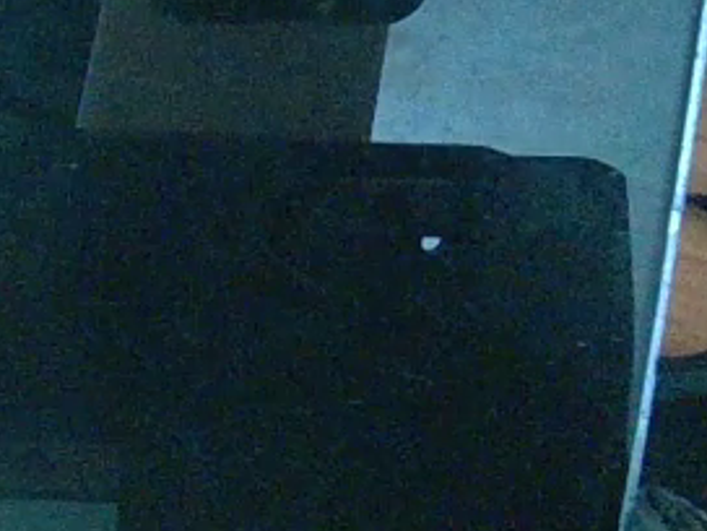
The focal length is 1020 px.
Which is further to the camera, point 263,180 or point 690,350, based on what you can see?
point 690,350

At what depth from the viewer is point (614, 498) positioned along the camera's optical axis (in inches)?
3.61

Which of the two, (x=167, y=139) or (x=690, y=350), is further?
(x=690, y=350)

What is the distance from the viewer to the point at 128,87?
75mm

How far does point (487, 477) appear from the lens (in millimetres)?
90

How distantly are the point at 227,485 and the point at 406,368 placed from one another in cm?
1.8

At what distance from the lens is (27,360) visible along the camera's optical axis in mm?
81

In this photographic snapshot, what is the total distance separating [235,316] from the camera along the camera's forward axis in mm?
82

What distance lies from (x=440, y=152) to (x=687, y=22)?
0.068ft

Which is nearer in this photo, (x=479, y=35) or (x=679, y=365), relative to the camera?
(x=479, y=35)

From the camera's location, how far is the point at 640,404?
0.292 feet

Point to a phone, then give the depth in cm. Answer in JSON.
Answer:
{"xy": [230, 282], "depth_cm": 8.1}

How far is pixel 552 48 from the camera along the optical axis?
0.257ft

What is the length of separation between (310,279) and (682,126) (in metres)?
0.031

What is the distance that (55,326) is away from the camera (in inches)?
3.17

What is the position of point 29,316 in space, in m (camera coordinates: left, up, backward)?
(0.026, -0.004, -0.080)

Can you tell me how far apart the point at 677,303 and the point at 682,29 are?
0.041 metres

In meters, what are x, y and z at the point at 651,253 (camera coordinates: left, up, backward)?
(-0.023, 0.001, -0.085)
